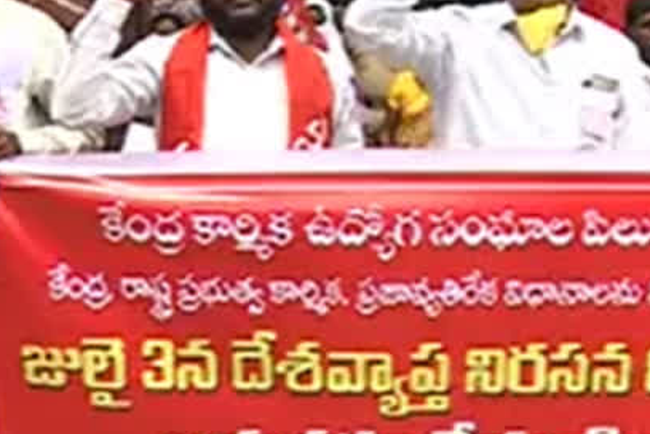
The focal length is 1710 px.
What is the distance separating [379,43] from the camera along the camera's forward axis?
379 centimetres

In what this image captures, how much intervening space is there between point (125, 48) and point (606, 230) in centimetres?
161

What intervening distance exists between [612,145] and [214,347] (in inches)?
40.0

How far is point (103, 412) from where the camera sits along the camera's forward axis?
3816 millimetres

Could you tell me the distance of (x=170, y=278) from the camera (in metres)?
3.77

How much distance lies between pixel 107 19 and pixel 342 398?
976mm

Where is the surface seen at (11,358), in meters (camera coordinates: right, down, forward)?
(-0.70, 0.32, 3.84)

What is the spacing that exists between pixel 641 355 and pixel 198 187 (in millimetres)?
1034

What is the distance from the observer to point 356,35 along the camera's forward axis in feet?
12.4

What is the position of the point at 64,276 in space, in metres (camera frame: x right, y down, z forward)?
(-0.57, 0.13, 3.80)

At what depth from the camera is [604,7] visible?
6.09 meters

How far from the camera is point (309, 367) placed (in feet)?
12.3

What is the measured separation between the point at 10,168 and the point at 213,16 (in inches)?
22.3

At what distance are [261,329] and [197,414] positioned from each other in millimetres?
238

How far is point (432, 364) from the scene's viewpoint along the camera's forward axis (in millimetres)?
3732

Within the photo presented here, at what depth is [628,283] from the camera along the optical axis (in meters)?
3.67

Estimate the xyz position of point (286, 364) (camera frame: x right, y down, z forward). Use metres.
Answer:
(-0.08, 0.33, 3.76)

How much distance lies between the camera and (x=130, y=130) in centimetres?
548
